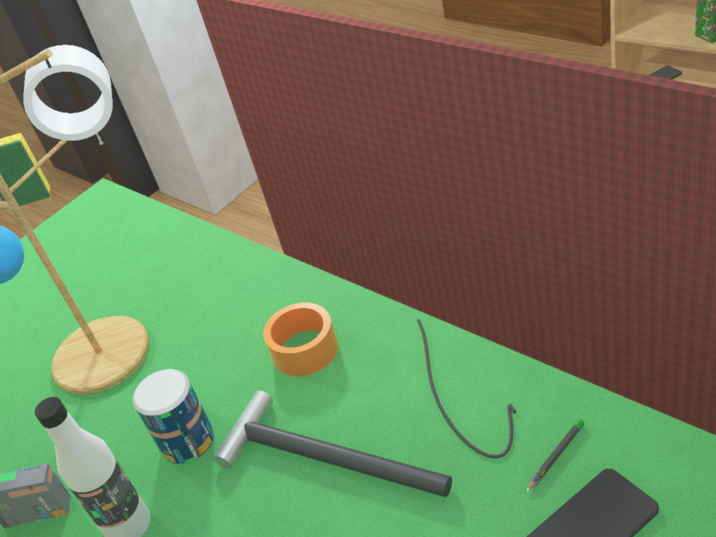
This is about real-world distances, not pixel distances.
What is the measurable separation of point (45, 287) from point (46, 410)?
59.1 centimetres

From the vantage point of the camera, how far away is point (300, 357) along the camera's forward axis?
1.21 meters

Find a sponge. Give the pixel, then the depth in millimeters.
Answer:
(18,166), 1192 millimeters

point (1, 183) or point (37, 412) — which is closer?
point (37, 412)

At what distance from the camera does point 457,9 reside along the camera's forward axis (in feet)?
11.21

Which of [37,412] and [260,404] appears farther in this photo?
[260,404]

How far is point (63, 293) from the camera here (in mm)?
1251

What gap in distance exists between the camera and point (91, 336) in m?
1.31

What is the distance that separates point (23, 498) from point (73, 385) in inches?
8.65

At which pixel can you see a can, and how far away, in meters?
(174,416), 1.101 meters

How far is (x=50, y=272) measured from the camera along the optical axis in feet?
4.02

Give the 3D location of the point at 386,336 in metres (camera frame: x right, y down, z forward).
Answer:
(0.040, 0.095, 1.259)

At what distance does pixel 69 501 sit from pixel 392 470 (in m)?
0.43

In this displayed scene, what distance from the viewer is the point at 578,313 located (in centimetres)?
162.9

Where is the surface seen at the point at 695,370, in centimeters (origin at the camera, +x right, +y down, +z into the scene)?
(57.8, 17.5, 152.4)

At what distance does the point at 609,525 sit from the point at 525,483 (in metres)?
0.11

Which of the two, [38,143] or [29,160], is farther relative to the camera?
[38,143]

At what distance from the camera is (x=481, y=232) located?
1661mm

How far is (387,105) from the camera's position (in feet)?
5.26
